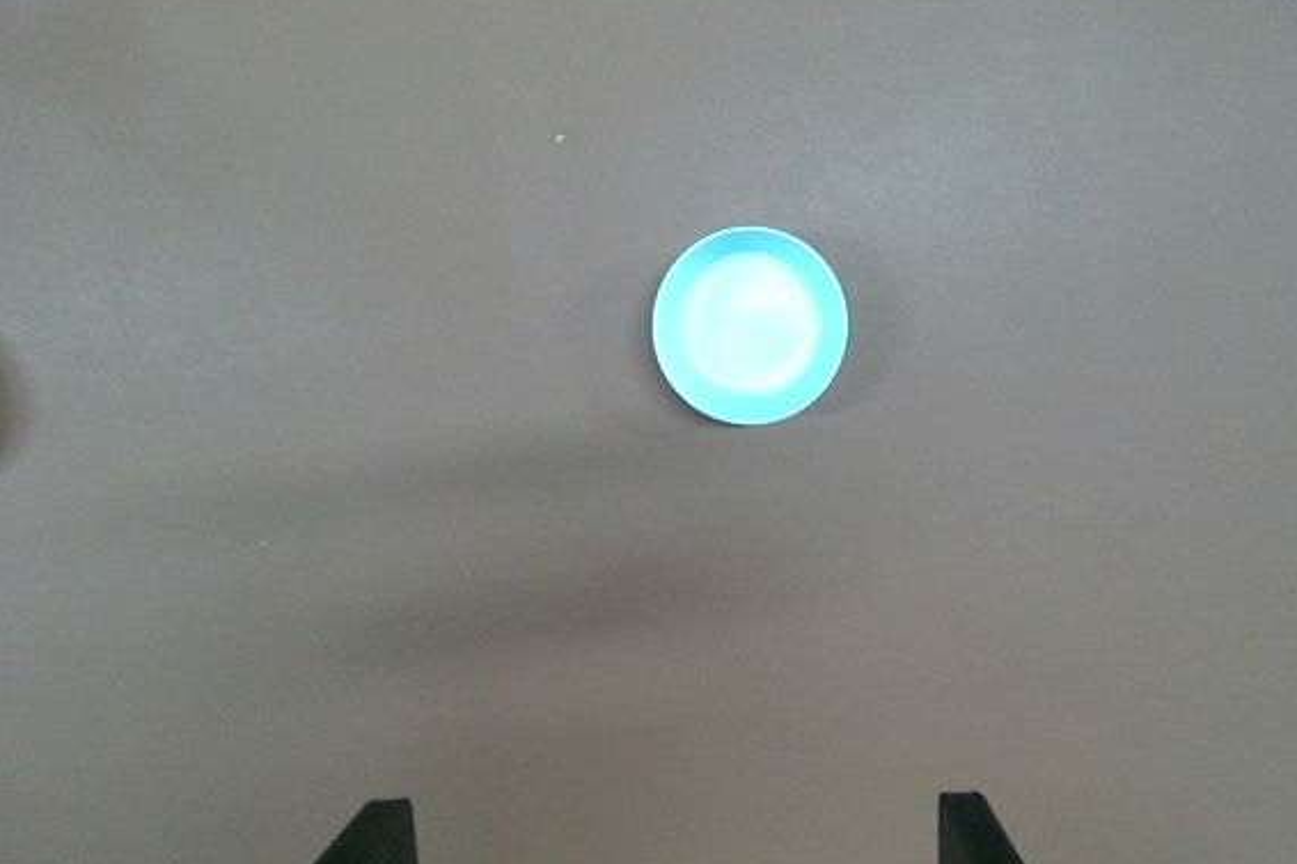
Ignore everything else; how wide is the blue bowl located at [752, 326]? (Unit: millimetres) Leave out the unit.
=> 125
